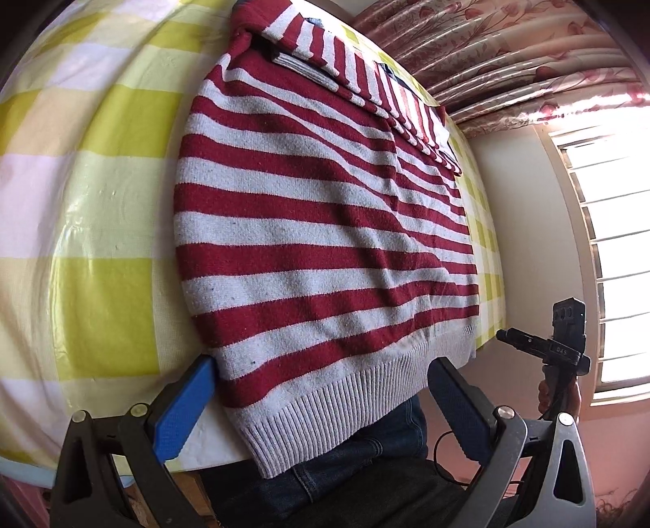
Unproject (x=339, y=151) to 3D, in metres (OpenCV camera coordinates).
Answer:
(0.013, -0.105, 0.181)

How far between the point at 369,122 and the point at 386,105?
0.040 m

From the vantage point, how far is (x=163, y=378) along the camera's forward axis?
9.5 centimetres

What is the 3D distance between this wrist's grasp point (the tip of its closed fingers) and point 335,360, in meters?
0.032

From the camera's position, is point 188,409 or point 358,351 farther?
point 358,351

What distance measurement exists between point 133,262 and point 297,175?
0.369ft

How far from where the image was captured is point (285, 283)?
0.142 meters

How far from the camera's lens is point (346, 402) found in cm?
16.0

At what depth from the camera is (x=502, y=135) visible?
50.8cm

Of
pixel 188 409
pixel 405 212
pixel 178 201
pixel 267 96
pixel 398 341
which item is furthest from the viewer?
pixel 405 212

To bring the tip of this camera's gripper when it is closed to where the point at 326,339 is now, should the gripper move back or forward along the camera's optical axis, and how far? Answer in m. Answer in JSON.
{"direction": "forward", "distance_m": 0.025}

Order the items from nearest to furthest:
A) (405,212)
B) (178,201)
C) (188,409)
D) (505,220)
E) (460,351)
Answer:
1. (188,409)
2. (178,201)
3. (405,212)
4. (460,351)
5. (505,220)

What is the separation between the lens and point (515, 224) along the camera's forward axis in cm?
53.0

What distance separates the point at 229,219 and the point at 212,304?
4.6 cm

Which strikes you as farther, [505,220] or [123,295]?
[505,220]

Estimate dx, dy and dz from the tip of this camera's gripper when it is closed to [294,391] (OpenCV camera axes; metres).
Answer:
(-0.017, 0.029, 0.006)

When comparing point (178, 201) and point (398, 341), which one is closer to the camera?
point (178, 201)

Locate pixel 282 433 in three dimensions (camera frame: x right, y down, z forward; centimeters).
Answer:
(-2.4, 9.0, 12.9)

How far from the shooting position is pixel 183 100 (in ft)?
0.355

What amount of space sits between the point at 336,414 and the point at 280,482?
0.141 m

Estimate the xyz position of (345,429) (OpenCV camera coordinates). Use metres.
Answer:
(0.016, 0.107, 0.159)

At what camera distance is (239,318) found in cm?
12.1

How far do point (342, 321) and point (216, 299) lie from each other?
84 mm

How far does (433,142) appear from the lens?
303mm

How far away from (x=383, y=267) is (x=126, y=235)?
0.172 meters

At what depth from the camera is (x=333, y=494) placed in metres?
0.211

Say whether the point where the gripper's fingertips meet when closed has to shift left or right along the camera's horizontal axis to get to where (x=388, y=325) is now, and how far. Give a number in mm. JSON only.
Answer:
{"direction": "right", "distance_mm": 52}
